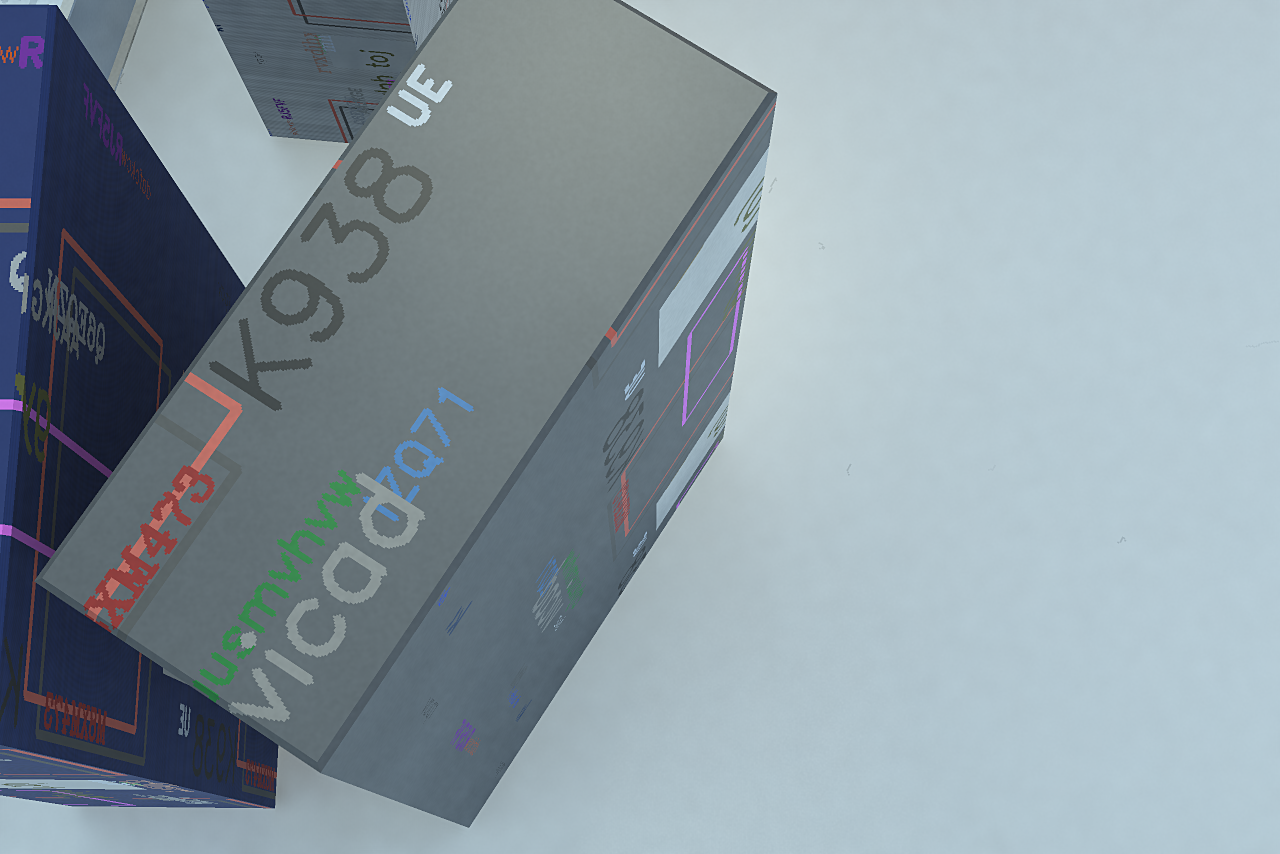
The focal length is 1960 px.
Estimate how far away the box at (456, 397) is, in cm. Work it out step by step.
Real size ≈ 9.1 cm
Endpoints: (241, 719), (693, 44)
Size in pixels = √((693 - 241)² + (719 - 44)²) = 812 px
Depth = focal length · real size / size in pixels = 1960 · 9.1 / 812 = 22.0 cm
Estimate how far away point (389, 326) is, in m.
0.219
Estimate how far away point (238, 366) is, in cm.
21.8
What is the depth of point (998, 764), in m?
0.381
